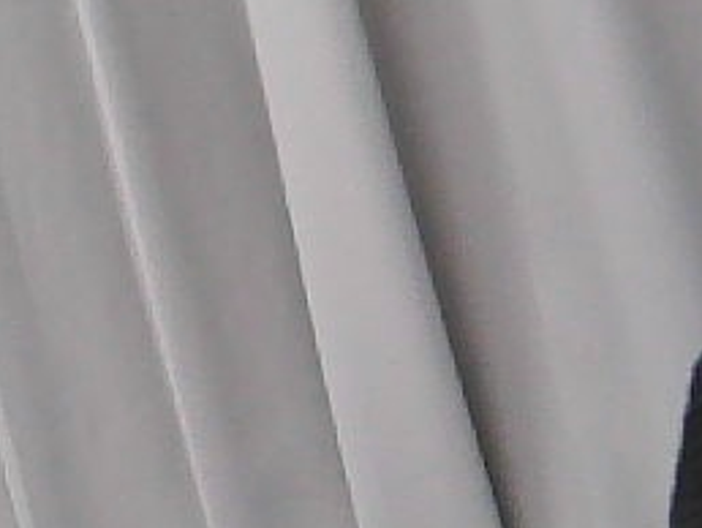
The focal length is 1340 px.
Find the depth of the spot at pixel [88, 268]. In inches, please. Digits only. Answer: 34.8
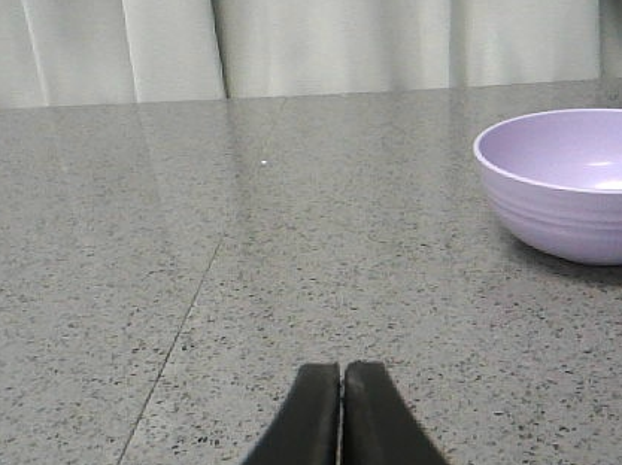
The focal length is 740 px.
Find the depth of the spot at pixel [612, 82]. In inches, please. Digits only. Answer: 27.9
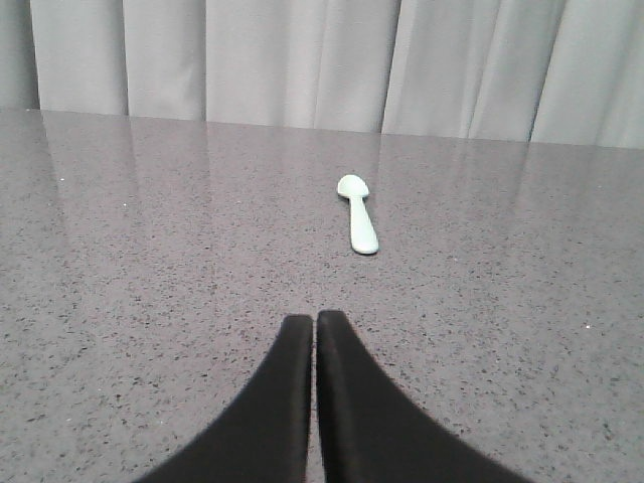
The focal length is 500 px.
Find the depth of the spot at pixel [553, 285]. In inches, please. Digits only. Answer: 14.7
